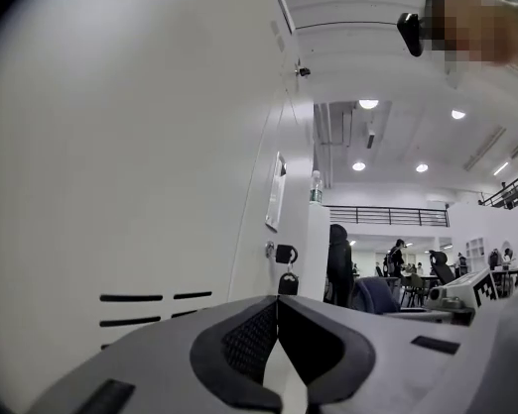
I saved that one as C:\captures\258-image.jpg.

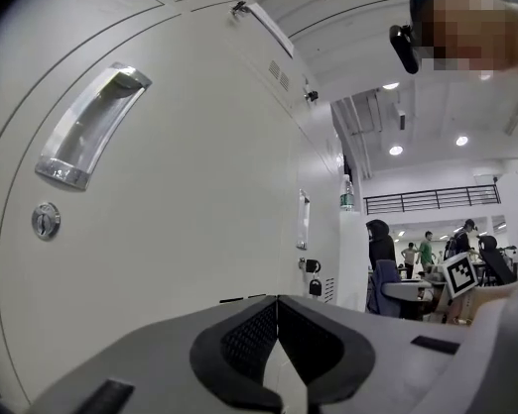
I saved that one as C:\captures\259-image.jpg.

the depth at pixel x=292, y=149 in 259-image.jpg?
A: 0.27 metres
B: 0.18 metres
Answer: A
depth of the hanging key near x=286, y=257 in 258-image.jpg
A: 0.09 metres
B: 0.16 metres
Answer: B
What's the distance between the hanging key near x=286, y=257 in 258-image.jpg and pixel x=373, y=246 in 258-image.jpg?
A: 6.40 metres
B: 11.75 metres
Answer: A
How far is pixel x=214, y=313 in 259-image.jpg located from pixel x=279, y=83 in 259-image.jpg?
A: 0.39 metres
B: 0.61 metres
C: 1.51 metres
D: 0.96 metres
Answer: A
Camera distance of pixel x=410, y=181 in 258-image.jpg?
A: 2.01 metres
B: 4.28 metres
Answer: B
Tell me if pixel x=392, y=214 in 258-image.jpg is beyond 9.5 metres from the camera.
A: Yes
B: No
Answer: B
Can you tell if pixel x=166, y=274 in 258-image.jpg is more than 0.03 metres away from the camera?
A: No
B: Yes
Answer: B
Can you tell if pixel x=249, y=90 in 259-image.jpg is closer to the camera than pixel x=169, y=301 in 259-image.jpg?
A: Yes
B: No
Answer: B
